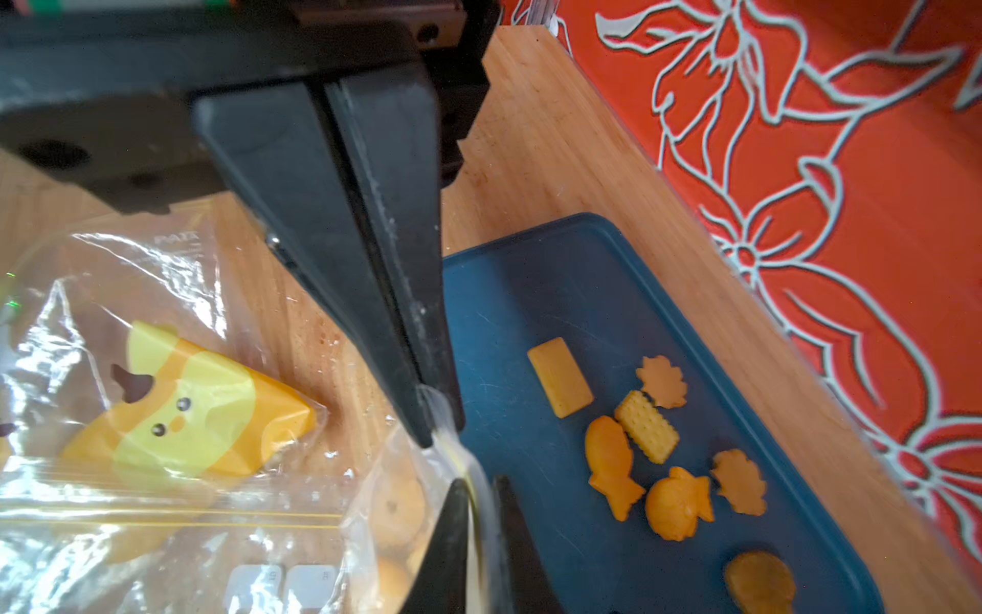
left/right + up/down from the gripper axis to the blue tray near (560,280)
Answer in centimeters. Right by 7.6 cm and down by 4.8 cm.
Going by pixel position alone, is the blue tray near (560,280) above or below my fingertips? Above.
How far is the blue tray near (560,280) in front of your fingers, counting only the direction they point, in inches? 9.8 in.
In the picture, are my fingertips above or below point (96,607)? Above.
